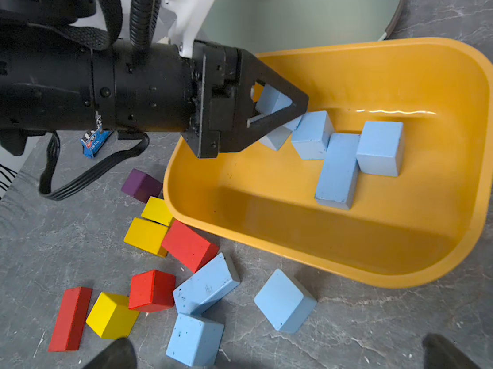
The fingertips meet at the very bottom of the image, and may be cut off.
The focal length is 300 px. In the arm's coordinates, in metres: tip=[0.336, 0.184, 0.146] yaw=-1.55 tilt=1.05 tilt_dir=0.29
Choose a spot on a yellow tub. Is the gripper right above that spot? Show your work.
Yellow tub: at (409, 231)
Where the gripper would land: (364, 361)
Error right in the picture ≈ 0.045 m
Error up in the picture ≈ 0.079 m
Picture right, in the arm's axes = (cos(yaw), sin(yaw)) = (cos(-1.55), sin(-1.55)) = (0.021, -1.000)
Picture up, in the arm's axes = (-sin(yaw), cos(yaw)) = (1.000, 0.021)
Move = error right · picture right + error up · picture up = 0.045 · (0.021, -1.000) + 0.079 · (1.000, 0.021) = (0.080, -0.043) m
Goal = tip + move = (0.336, 0.184) + (0.080, -0.043) = (0.416, 0.141) m
Length of the move = √(0.080² + (-0.043)²) = 0.091 m
Lined up (within 0.02 m)? 0.091 ≥ 0.02, so no
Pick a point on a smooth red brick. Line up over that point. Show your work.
Smooth red brick: at (67, 334)
Where the gripper would land: (364, 361)
Error right in the picture ≈ -0.303 m
Error up in the picture ≈ 0.021 m
Picture right, in the arm's axes = (cos(yaw), sin(yaw)) = (cos(-1.55), sin(-1.55)) = (0.021, -1.000)
Picture up, in the arm's axes = (-sin(yaw), cos(yaw)) = (1.000, 0.021)
Move = error right · picture right + error up · picture up = -0.303 · (0.021, -1.000) + 0.021 · (1.000, 0.021) = (0.015, 0.303) m
Goal = tip + move = (0.336, 0.184) + (0.015, 0.303) = (0.351, 0.487) m
Length of the move = √(0.015² + 0.303²) = 0.303 m
Lined up before moving (within 0.02 m)? 0.303 ≥ 0.02, so no
